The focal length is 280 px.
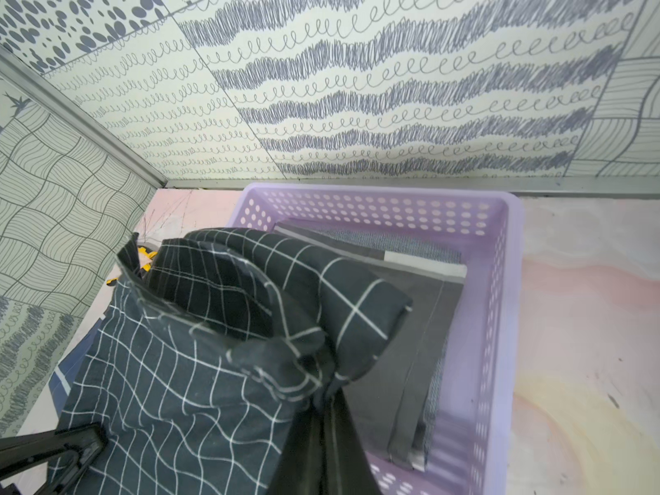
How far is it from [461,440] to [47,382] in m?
0.698

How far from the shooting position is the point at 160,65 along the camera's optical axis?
37.2 cm

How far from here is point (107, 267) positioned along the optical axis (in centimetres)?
62.0

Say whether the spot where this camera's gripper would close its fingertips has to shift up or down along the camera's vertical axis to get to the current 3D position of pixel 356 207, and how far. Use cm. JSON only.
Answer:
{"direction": "up", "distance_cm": 9.7}

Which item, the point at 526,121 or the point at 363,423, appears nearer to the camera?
the point at 363,423

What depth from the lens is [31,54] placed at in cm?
42.5

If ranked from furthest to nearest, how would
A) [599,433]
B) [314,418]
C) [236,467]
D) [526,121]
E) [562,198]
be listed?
[562,198]
[526,121]
[599,433]
[236,467]
[314,418]

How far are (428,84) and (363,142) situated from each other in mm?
113

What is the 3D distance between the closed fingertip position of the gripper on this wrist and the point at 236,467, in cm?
7.4

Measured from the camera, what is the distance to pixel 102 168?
59.0 centimetres

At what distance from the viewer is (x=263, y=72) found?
33.7cm

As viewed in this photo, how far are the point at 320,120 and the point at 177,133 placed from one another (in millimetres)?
302

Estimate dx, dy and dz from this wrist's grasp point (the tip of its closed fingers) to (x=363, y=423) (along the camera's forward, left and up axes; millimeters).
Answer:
(164, -34, -102)

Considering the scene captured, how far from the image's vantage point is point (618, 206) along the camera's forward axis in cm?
30.5

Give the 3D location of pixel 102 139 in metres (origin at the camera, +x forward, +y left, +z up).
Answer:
(0.558, 0.480, 0.212)

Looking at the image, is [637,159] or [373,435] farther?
[637,159]

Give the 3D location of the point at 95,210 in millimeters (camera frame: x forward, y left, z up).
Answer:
(585, 517, 75)

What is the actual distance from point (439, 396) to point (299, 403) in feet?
0.804

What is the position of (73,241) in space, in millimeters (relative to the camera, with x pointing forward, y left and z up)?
(557, 540, 12)

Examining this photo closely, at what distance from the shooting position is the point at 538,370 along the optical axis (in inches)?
10.61

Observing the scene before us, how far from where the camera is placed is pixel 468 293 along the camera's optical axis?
0.314 m

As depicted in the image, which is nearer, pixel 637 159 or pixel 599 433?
pixel 599 433

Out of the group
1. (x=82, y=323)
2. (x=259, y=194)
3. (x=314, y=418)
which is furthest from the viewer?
(x=82, y=323)

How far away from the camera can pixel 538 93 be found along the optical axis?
279 mm

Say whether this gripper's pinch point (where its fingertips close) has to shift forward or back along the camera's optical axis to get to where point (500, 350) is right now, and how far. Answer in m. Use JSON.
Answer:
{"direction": "forward", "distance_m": 0.118}

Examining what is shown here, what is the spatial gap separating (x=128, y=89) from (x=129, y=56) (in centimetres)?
7.6

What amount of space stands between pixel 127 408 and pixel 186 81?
38.5 centimetres
